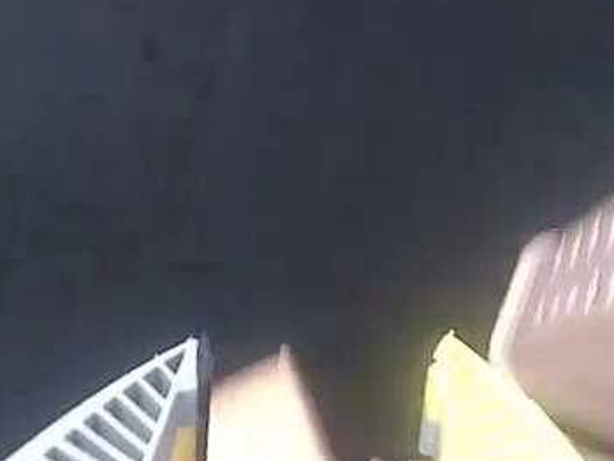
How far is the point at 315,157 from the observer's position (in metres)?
0.349

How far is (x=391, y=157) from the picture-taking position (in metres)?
0.351

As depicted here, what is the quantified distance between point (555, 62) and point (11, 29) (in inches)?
9.72

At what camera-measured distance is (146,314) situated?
12.98 inches

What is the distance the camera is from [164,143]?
34.8cm

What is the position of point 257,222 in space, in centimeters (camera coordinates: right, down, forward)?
(-2.1, -0.3, 34.1)

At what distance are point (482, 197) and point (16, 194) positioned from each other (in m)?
0.200

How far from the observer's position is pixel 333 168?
348mm

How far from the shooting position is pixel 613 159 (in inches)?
14.07

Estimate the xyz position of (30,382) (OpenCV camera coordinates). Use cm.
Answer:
(-11.1, 6.1, 32.2)

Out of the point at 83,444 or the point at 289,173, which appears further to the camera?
the point at 289,173

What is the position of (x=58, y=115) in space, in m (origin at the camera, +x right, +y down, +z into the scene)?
(-0.109, -0.051, 0.349)

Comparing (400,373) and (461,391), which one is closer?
(461,391)

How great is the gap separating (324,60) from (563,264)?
13.9 centimetres

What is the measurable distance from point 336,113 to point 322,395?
0.402ft

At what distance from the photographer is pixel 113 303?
33.0 cm

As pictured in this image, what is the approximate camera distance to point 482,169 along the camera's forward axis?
35.1 cm

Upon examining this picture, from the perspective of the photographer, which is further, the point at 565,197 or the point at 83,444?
the point at 565,197

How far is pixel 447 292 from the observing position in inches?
13.37

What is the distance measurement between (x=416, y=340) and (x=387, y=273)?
0.099 ft

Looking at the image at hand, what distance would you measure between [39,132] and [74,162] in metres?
0.021
